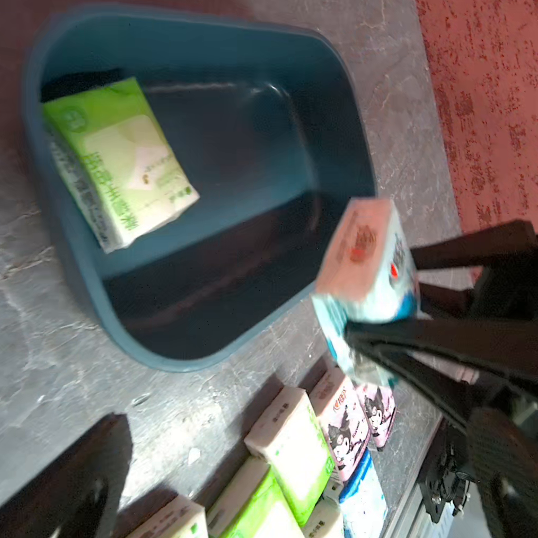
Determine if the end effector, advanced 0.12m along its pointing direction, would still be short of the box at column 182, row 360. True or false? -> False
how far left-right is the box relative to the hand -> My estimate is 0.054m to the left.
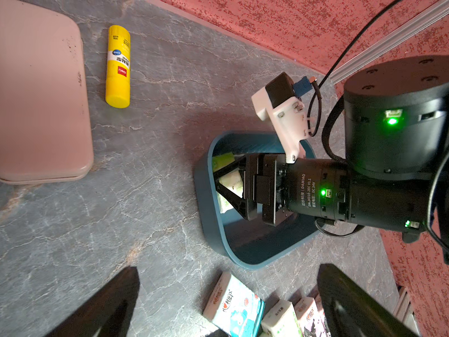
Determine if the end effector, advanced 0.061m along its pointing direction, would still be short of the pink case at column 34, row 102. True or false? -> True
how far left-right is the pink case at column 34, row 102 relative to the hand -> My estimate is 0.173m to the left.
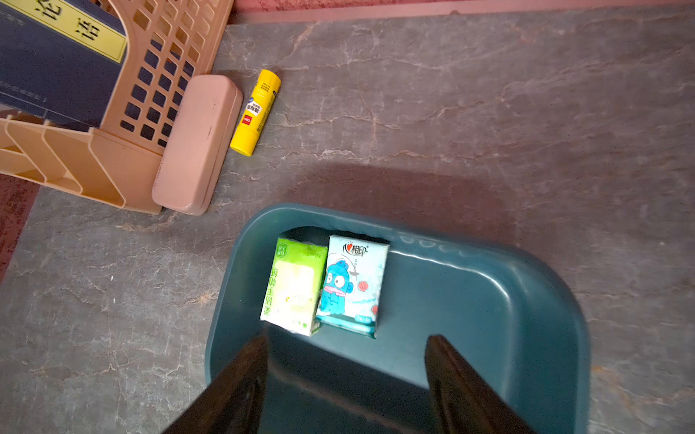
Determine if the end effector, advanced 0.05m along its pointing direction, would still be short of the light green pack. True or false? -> True
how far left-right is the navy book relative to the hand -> My estimate is 0.311m to the left.
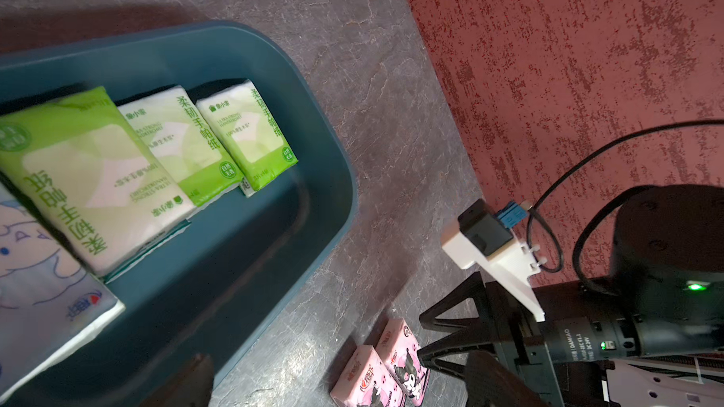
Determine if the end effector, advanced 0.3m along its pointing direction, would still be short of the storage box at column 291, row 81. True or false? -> False
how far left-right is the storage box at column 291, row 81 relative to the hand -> My estimate is 0.039m to the left.
